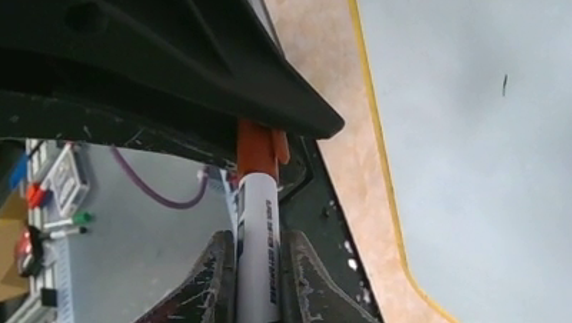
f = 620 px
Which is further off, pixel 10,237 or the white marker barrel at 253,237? Pixel 10,237 sits farther back.
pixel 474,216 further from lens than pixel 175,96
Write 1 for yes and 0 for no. 1
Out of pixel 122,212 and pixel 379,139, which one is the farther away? Pixel 122,212 is the farther one.
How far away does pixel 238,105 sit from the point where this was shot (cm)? It's 16.2 cm away.
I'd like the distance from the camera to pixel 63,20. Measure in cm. I'd say 13.4 cm.
